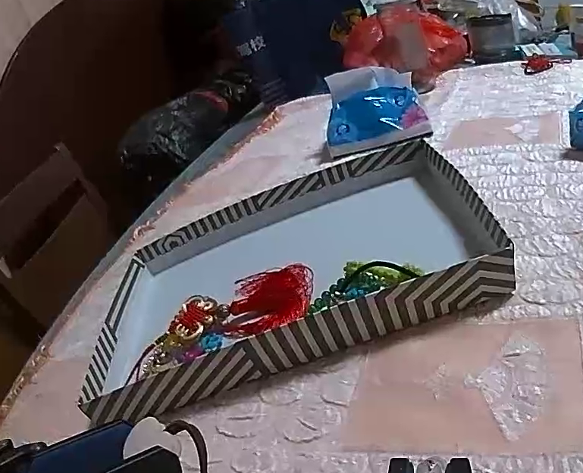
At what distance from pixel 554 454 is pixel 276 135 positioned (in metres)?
0.69

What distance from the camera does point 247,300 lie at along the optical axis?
371mm

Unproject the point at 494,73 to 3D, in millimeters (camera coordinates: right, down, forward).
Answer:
(337, -313, 756)

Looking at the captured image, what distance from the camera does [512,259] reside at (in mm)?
268

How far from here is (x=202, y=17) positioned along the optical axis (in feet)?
4.54

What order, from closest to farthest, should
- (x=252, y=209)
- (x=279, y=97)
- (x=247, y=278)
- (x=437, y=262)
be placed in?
(x=437, y=262) → (x=247, y=278) → (x=252, y=209) → (x=279, y=97)

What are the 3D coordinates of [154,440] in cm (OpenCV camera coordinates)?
(-6.3, 8.1, 18.1)

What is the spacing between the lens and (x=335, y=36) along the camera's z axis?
3.088 ft

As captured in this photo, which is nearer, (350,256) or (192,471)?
(192,471)

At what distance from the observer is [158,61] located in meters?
1.45

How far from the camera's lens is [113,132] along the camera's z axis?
4.121ft

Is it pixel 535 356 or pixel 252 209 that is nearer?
pixel 535 356

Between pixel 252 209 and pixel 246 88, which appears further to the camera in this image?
pixel 246 88

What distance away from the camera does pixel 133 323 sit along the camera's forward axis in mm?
440

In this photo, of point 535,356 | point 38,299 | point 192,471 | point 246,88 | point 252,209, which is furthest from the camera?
point 246,88

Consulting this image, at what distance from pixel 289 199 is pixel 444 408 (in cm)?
30.2

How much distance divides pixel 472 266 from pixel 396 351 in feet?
0.23

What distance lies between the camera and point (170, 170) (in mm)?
1017

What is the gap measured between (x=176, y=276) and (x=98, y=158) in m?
0.80

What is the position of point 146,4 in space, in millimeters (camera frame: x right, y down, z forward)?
(-544, -822, 1444)

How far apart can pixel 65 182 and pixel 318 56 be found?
62.6cm

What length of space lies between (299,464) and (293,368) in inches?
3.02

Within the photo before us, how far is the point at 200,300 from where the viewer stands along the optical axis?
0.39 meters
